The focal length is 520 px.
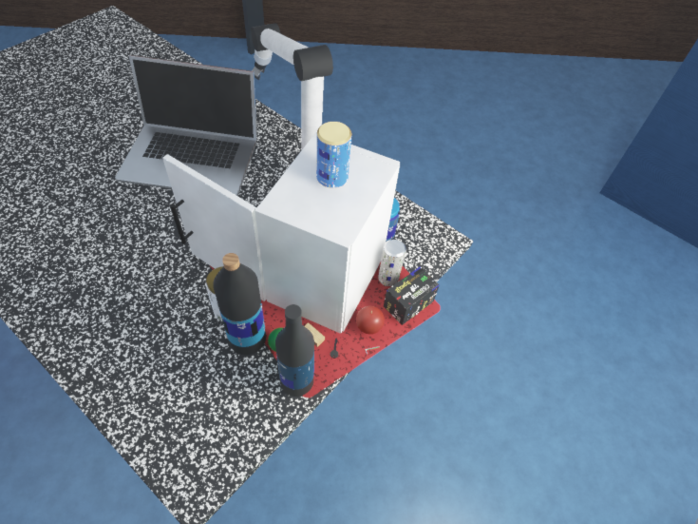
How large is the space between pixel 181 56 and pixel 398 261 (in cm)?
119.6

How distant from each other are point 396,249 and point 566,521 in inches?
52.71

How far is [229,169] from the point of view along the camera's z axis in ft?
5.04

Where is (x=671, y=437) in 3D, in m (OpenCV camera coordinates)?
(1.293, 0.704, 2.084)

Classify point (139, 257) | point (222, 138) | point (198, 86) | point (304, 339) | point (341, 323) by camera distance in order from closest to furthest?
point (304, 339)
point (341, 323)
point (139, 257)
point (198, 86)
point (222, 138)

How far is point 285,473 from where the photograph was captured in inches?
75.70

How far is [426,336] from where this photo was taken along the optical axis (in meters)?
2.29

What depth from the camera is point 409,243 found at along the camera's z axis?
4.684 feet

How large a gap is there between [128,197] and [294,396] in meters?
0.76

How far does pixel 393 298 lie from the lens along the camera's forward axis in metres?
1.23

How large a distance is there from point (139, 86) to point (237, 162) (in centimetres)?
36.0

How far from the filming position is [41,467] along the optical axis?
6.192ft

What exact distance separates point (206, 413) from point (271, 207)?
0.47m

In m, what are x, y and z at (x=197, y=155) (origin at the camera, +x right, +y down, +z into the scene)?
(-0.453, -0.317, 1.563)

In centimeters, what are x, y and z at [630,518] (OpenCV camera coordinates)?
(102.5, 93.5, 189.6)

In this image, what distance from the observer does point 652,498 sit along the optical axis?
1.94 meters

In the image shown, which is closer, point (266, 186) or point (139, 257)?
point (139, 257)

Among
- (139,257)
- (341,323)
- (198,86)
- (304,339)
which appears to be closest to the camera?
(304,339)

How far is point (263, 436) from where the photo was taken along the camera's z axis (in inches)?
43.25

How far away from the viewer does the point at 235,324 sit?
3.577 feet

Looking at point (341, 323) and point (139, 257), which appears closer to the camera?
point (341, 323)

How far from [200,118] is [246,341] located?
78.1 cm
